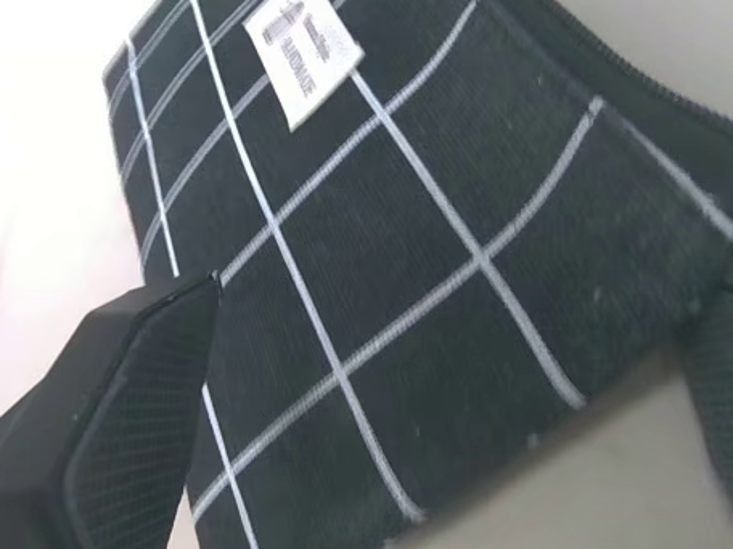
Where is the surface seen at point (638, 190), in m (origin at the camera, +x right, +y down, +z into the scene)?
(0.037, -0.012, 0.085)

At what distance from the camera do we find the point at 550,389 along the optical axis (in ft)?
0.310

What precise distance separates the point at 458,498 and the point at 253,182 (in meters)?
0.086

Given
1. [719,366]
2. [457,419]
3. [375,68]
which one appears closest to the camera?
[719,366]

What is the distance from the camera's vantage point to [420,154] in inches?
4.63

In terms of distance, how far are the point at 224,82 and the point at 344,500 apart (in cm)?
11.7

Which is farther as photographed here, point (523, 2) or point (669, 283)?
point (523, 2)

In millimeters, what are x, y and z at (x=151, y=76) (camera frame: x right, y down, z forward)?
(-71, -67, 211)

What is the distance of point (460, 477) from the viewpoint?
10.5cm

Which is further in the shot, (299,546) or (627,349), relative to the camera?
(299,546)

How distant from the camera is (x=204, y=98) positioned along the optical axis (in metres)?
0.181

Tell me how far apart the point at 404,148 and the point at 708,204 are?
0.057 m

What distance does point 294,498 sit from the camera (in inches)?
4.95

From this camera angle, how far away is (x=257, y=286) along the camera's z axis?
14.2cm

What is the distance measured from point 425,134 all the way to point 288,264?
41mm

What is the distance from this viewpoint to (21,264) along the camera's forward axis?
0.281m

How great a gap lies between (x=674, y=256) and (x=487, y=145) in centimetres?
3.7

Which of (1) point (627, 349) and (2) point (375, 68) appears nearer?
(1) point (627, 349)

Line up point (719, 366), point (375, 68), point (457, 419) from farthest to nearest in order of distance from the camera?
point (375, 68) → point (457, 419) → point (719, 366)

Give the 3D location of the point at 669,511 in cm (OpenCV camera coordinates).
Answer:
(4.4, 3.5, 9.2)

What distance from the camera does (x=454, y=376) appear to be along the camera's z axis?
10.5 cm

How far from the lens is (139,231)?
190mm

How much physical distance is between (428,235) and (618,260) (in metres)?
0.035
